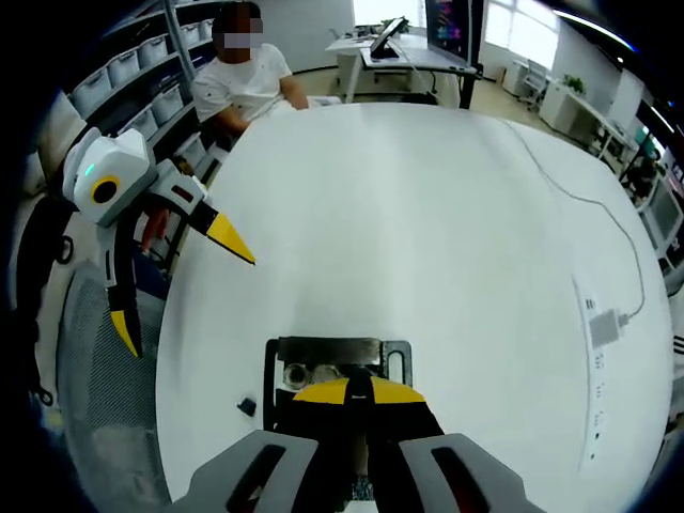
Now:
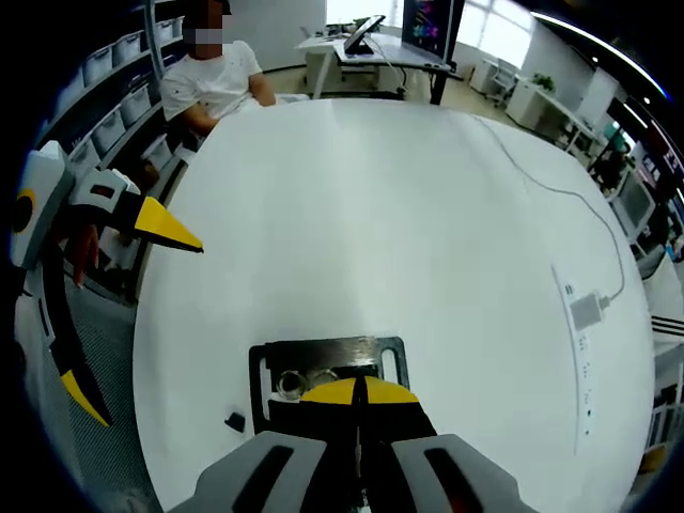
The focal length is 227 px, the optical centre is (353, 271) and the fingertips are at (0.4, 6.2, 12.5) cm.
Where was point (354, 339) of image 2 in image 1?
[362, 339]
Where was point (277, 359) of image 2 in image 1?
[288, 353]
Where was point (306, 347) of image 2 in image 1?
[315, 344]
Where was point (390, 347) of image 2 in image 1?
[398, 350]
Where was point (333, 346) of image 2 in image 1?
[341, 345]
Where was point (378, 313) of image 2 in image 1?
[392, 316]
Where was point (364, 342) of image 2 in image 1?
[371, 343]
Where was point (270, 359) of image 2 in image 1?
[282, 352]
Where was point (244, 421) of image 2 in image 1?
[255, 406]
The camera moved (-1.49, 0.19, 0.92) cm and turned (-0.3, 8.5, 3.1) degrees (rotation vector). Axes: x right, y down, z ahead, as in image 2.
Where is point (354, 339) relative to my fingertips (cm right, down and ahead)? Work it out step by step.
Match in image 1: (362, 339)
Lens distortion: small
With the camera's turn undone = (362, 339) rotated by (0.3, -8.5, -3.1) degrees = (332, 338)
Parallax in x = 332 - 354 = -22 px
Pixels from centre = 332 - 353 = -21 px
Depth = (focal length · move right - pixels from centre · move ahead) / parallax = (227 · (-1.49) - (-21) · 0.92) / (-22) = (-338.23 - (-19.32)) / (-22) = -318.91 / (-22) = 14.5 cm
Right of the camera ≈ 0.1 cm
Down from the camera ≈ 4.5 cm
Offset = (right, down, depth) - fingertips = (0.1, 4.5, 14.5) - (0.4, 6.2, 12.5) = (-0.3, -1.7, 2.0) cm
Between the fingers? no
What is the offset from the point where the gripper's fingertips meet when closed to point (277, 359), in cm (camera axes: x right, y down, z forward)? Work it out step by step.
Match in image 1: (288, 353)
Lens distortion: too large to triangulate
Depth ≈ 14.1 cm
Right of the camera ≈ -5.2 cm
Down from the camera ≈ 6.0 cm
Offset = (right, down, depth) - fingertips = (-5.2, 6.0, 14.1) - (0.4, 6.2, 12.5) = (-5.6, -0.2, 1.6) cm
Between the fingers? no
